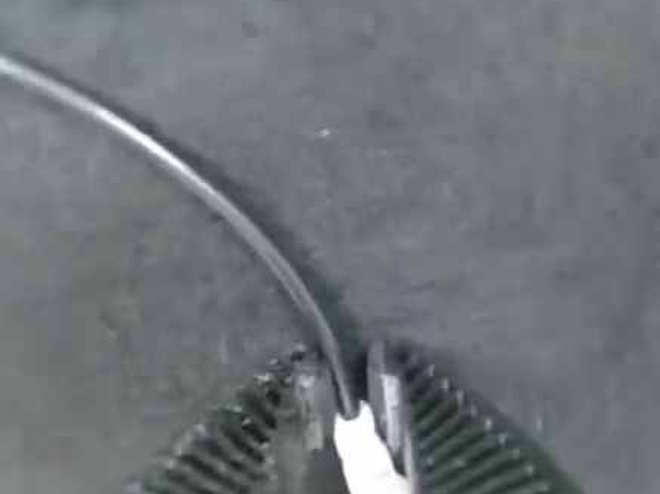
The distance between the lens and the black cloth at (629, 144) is 4.1 inches.
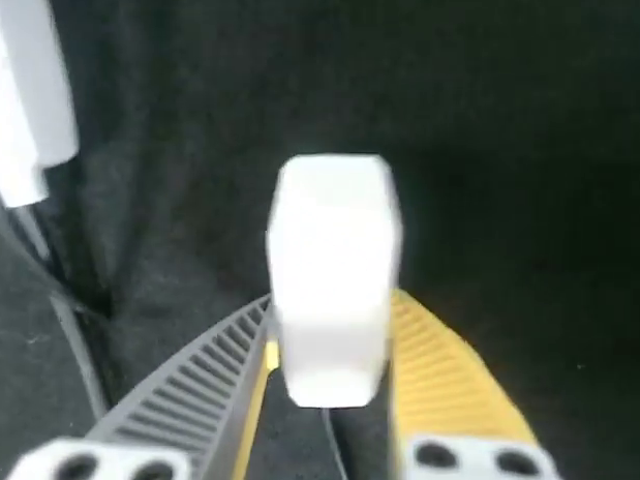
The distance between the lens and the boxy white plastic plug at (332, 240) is 3.5 inches.
